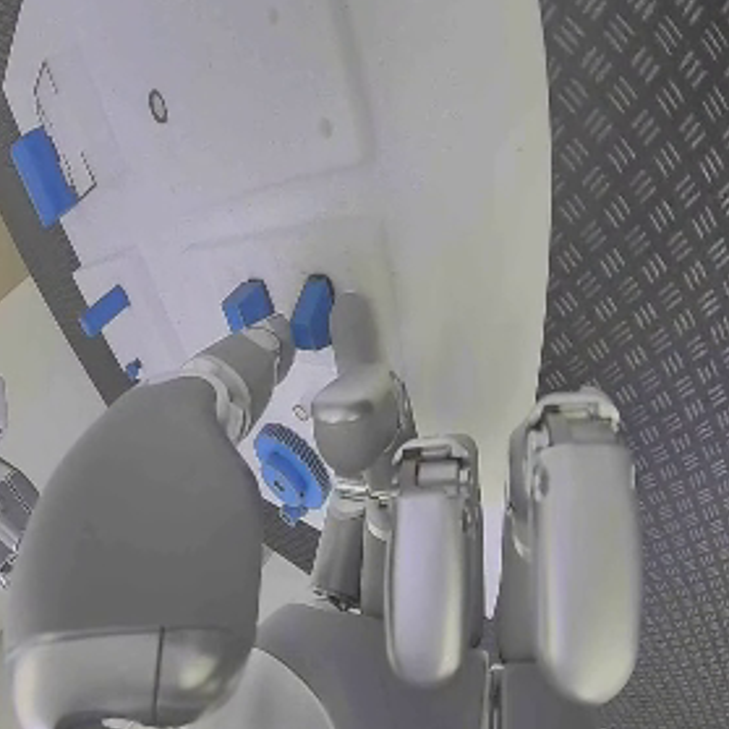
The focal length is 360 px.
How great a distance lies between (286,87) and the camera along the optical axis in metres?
0.10

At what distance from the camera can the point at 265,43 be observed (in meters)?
0.09

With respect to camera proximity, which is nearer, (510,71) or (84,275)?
(510,71)

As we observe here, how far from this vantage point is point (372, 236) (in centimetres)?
11.5

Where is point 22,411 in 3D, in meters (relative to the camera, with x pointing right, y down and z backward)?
(-1.283, 0.116, -0.932)

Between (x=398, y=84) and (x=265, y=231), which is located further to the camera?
(x=265, y=231)

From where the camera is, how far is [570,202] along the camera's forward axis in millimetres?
91

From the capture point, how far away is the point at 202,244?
6.18 inches

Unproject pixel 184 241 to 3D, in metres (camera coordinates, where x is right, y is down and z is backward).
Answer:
(-0.091, -0.053, -0.165)

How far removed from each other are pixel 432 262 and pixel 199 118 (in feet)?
0.32

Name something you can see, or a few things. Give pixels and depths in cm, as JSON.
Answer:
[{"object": "small blue peg", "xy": [314, 312], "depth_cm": 12.3}]

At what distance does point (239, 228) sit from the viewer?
0.14 m

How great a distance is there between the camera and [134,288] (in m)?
0.21

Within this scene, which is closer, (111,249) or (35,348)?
(111,249)

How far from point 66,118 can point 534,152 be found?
22.1cm

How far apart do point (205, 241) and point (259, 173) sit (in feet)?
0.17

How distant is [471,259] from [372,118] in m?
0.04

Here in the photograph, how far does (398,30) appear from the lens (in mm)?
80
